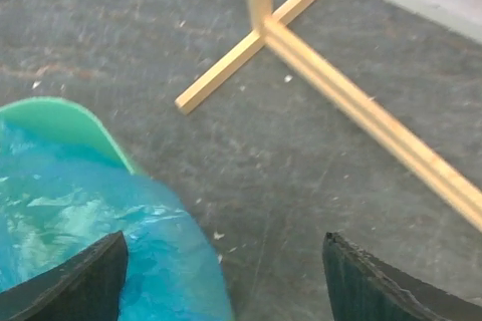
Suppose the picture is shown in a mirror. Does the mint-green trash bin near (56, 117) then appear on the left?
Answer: no
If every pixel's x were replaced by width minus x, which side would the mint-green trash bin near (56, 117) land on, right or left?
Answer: right
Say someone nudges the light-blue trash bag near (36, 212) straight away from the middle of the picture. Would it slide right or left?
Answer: left
